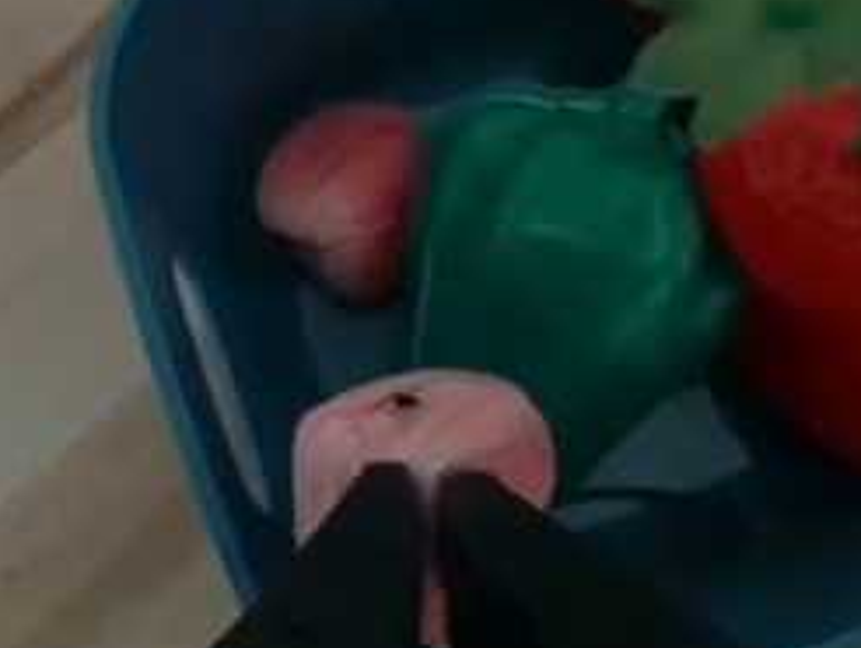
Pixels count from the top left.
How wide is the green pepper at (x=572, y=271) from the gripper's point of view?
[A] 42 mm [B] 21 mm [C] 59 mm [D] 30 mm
A
